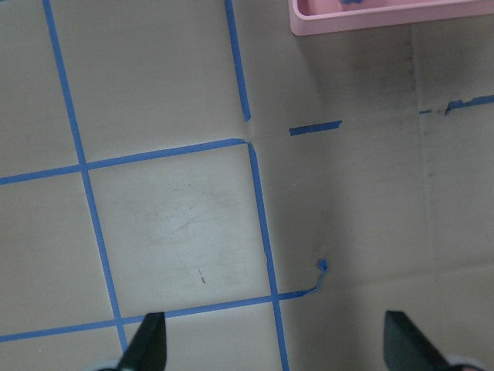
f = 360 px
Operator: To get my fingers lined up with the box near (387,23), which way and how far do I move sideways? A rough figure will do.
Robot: 16 centimeters to the right
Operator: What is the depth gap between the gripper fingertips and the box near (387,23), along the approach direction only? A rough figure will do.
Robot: 31 centimeters
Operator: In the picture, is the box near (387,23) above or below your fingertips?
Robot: above
